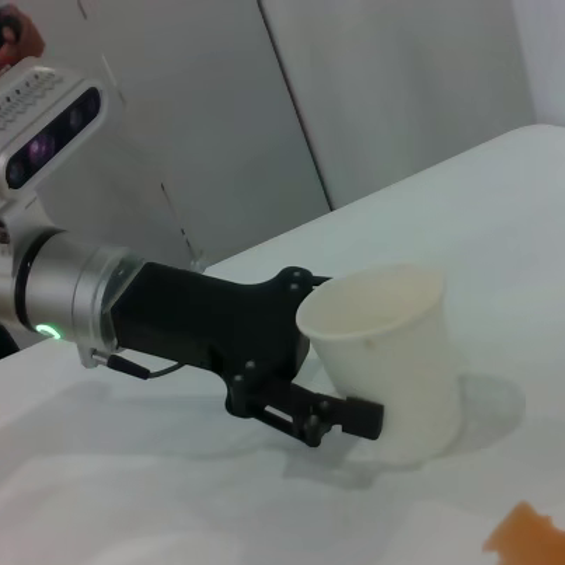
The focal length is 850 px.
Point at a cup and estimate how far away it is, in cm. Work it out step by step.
Pixel: (344, 321)
Edges: (364, 271), (403, 463)
Size in pixels = √((403 − 364)² + (463 − 271)²) = 196 px
Actual size ≈ 9.8 cm
Distance = focal length × actual size / size in pixels = 850 × 9.8 / 196 = 42.5 cm
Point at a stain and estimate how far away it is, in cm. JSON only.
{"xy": [546, 561], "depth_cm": 33.3}
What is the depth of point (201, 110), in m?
1.995
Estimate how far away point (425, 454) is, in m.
0.414
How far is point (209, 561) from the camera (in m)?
0.396
